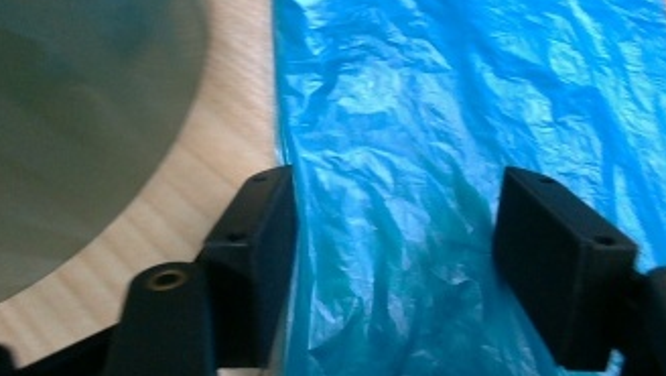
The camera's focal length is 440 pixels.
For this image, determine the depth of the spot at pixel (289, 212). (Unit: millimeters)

92

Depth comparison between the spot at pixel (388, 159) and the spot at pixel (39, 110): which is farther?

spot at pixel (388, 159)

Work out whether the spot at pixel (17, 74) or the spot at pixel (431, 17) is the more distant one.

spot at pixel (431, 17)

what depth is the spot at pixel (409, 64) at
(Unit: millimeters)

124

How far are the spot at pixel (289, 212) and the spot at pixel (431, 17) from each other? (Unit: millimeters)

77

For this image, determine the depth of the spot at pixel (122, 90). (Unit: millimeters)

97

